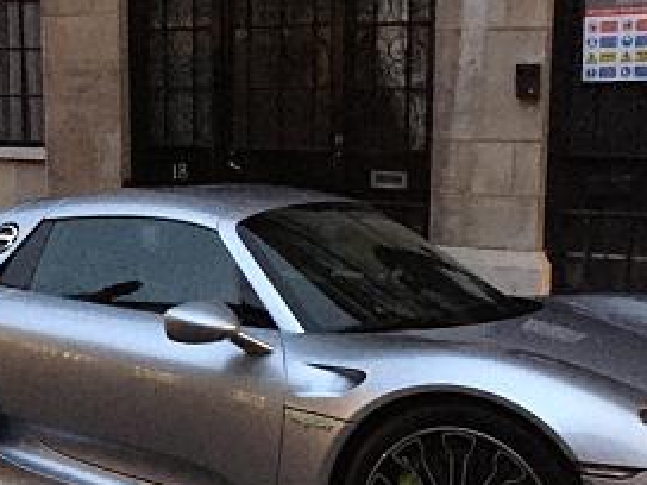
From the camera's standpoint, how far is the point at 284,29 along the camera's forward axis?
10052mm

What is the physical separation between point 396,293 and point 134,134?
6631 mm

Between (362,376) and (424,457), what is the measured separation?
0.32 metres

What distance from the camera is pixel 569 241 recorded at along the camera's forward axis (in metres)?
9.02

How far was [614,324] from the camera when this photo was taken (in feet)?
15.3

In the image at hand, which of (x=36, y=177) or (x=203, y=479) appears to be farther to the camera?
(x=36, y=177)

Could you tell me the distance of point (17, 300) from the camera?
4.73 m

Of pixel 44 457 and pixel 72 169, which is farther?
pixel 72 169

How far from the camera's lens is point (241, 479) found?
4125 millimetres

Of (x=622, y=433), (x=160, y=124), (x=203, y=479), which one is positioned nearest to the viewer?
(x=622, y=433)

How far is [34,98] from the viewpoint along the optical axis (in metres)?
11.6

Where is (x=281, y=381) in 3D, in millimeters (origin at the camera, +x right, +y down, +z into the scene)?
(-132, 441, 4057)

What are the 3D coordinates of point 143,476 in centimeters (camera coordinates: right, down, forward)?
(-62, 80, 436)

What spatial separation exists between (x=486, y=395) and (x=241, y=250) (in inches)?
43.8

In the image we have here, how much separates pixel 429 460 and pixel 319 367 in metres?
0.47

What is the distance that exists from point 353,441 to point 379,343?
34cm

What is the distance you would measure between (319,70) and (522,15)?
67.6 inches

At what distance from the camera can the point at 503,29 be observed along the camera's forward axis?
351 inches

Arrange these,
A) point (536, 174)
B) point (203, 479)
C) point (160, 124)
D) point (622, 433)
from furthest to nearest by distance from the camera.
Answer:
point (160, 124) → point (536, 174) → point (203, 479) → point (622, 433)

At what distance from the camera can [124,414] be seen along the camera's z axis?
4.35 meters

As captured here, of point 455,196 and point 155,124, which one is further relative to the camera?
point 155,124

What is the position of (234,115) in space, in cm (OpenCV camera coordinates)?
(-71, -101, 1032)

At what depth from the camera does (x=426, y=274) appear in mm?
4858
